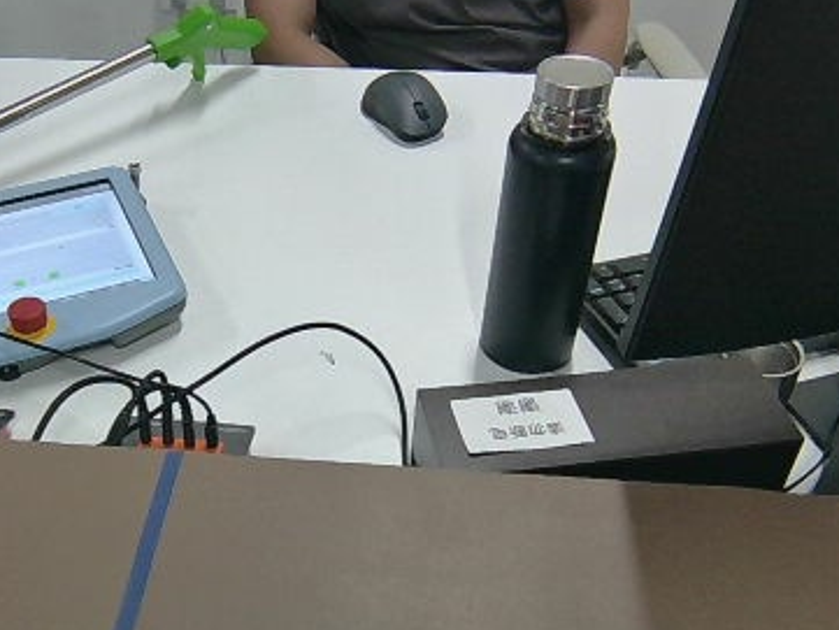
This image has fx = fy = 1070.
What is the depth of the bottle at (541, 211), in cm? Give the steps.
Actual span ~ 6.6 cm
Endpoints: (500, 202), (597, 223)
Apparent span = sqrt((597 - 500)**2 + (223 - 202)**2) = 99 px
Distance = focal length * actual span / apparent span = 1070 * 6.6 / 99 = 71.3 cm
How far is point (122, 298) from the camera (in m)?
0.832
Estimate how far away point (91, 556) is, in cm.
56.0
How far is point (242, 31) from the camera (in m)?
1.115
